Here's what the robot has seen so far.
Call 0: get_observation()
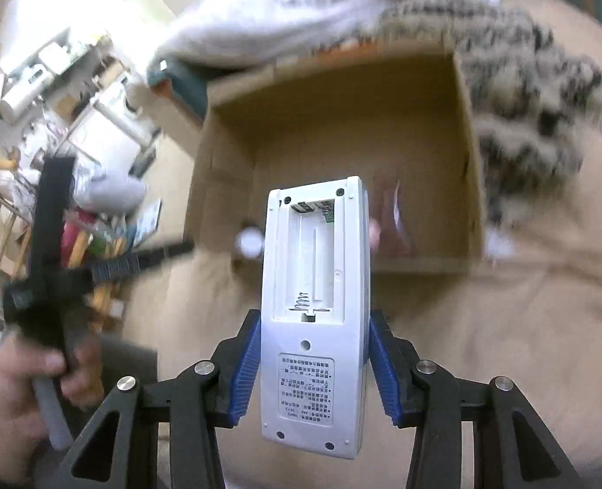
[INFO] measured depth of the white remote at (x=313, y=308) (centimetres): 10.7
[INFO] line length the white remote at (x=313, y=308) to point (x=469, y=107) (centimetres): 18.0
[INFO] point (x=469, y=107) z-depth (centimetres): 15.2
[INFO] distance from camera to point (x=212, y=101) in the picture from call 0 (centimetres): 29.5
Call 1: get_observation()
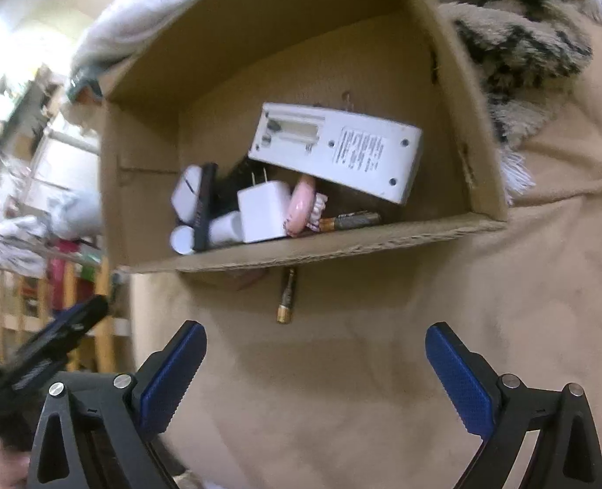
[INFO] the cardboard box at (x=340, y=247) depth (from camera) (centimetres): 10.1
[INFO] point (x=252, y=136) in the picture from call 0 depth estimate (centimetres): 36.3
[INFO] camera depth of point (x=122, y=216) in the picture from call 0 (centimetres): 179.1
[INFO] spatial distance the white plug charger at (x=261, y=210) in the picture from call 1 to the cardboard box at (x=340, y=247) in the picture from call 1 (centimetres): 11.3
